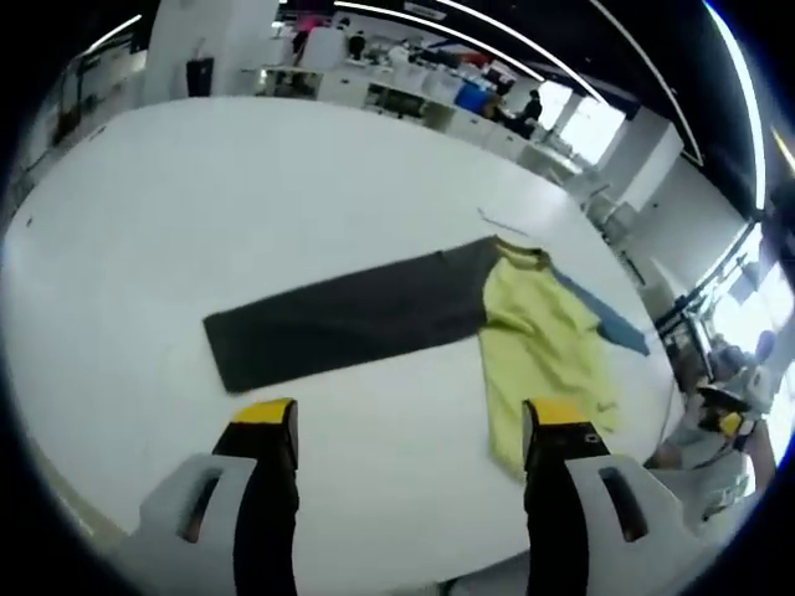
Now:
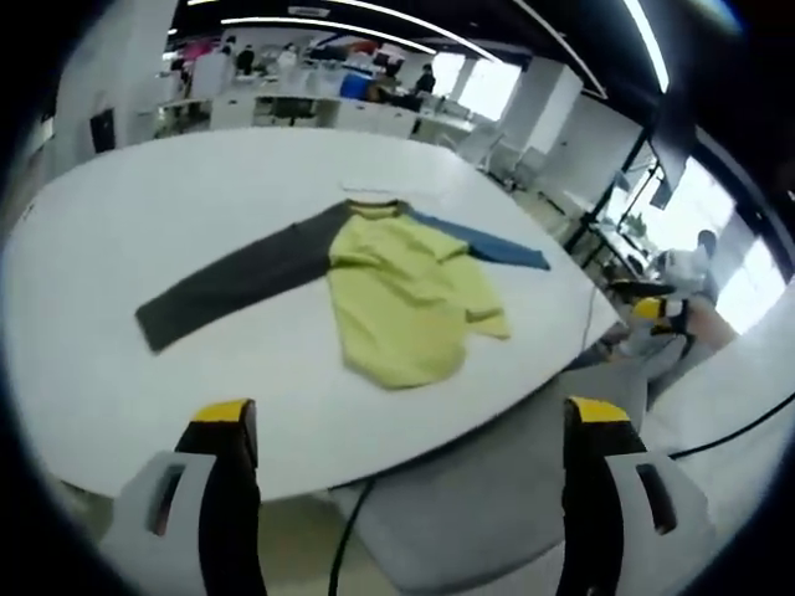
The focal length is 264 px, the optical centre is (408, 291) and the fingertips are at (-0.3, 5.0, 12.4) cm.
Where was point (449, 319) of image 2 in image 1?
[586, 413]
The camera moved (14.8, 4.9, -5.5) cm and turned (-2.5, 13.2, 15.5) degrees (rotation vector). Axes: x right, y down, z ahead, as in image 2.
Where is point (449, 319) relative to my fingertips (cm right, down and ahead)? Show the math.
In image 1: (586, 413)
Lens distortion: too large to triangulate
Depth ≈ 38.4 cm
Right of the camera = (x - centre x) * depth / focal length = (449 - 408) * 38.4 / 264 = 6.0 cm
Down from the camera = (y - centre y) * depth / focal length = (319 - 291) * 38.4 / 264 = 4.1 cm
Offset = (right, down, depth) - fingertips = (6.0, 4.1, 38.4) - (-0.3, 5.0, 12.4) = (6.3, -0.9, 26.0) cm
Between the fingers? no
